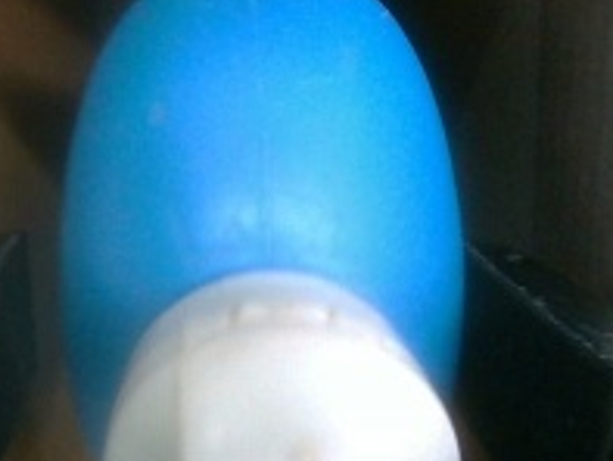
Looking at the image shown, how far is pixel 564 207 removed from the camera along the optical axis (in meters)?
0.095

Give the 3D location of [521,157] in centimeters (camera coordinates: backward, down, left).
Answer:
(-12.0, -1.2, -3.4)

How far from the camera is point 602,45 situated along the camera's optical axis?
0.096 m

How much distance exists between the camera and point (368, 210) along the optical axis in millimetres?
70

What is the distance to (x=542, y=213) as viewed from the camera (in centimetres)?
10.3

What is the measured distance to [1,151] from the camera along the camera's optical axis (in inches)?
4.66

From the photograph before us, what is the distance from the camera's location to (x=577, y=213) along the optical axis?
3.64 inches

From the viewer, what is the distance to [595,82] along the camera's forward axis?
3.88 inches

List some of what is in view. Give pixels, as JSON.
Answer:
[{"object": "blue bottle", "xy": [262, 182]}]

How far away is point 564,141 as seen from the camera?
108 millimetres

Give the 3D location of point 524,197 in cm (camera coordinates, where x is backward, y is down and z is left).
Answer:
(-10.9, -0.5, -3.2)
